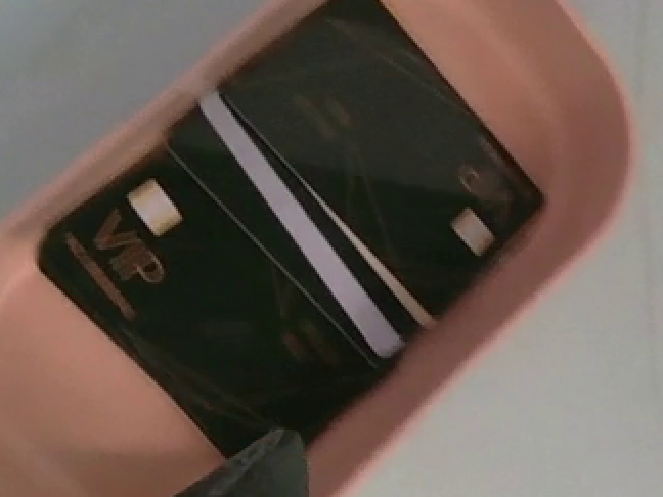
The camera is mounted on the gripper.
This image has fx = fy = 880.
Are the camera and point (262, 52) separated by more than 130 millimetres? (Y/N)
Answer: Y
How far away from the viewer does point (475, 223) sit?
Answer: Around 26 centimetres.
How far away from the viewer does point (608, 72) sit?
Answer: That's 24 centimetres.
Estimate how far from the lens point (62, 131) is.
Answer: The depth is 26 centimetres.
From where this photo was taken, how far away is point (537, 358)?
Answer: That's 27 centimetres.
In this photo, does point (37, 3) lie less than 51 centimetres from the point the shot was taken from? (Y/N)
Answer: Y
